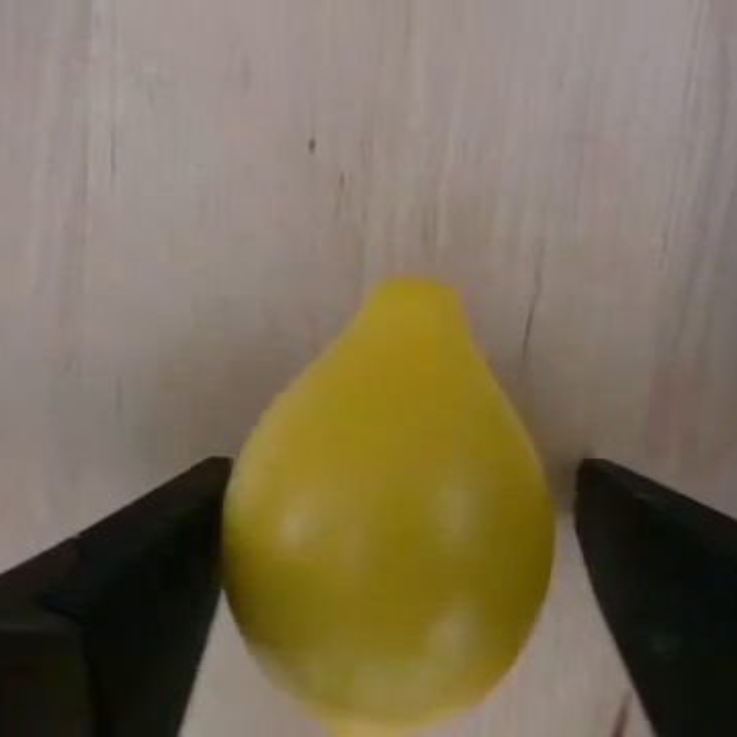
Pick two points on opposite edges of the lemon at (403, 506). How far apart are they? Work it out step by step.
True size ~ 4.5 cm
Endpoints: (228, 596), (530, 441)
Size in the image = sqrt((530 - 228)**2 + (596 - 441)**2) = 339 px
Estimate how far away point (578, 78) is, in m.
0.10
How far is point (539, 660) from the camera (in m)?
0.11
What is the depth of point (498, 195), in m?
0.10
